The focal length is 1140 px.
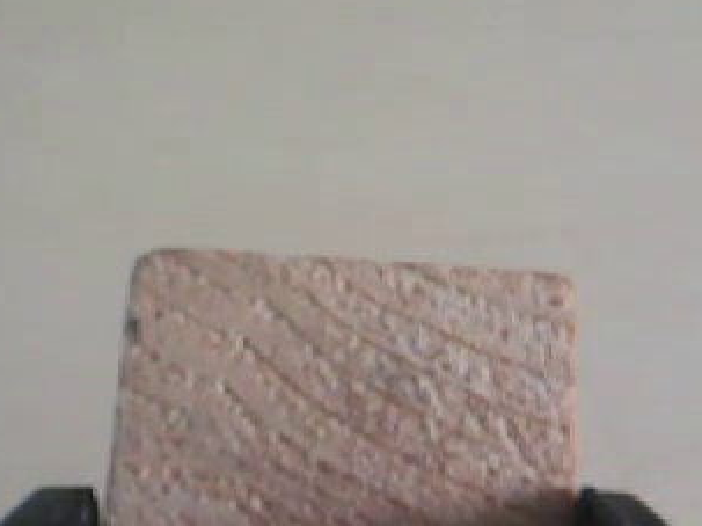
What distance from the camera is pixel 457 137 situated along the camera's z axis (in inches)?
19.33

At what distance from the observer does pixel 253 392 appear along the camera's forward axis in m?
0.112

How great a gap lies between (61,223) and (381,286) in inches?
14.45

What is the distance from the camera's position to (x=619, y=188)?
1.607 ft

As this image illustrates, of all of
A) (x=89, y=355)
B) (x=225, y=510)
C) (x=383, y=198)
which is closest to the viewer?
(x=225, y=510)

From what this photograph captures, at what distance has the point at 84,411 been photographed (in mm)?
437

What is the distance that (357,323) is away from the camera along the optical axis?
11.4 cm

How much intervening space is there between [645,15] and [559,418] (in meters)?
0.441

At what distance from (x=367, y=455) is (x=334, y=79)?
39.7cm

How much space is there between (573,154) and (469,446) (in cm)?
39.6

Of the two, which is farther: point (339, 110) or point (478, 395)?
point (339, 110)

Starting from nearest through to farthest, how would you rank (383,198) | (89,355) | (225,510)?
1. (225,510)
2. (89,355)
3. (383,198)

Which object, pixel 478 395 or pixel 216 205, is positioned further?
pixel 216 205

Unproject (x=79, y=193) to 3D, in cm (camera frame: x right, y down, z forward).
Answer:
(-11.1, -2.9, 46.7)

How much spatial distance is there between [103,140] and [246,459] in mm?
384

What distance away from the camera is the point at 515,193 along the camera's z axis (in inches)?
19.08

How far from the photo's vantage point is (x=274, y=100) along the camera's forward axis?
48.9 centimetres

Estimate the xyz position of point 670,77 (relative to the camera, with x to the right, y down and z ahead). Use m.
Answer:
(0.142, -0.082, 0.511)

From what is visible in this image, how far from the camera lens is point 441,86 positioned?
19.63 inches

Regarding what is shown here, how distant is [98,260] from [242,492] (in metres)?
0.361

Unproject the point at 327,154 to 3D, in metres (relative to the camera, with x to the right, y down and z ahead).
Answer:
(-0.010, -0.046, 0.483)

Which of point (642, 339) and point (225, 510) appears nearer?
point (225, 510)

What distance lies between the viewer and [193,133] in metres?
0.481
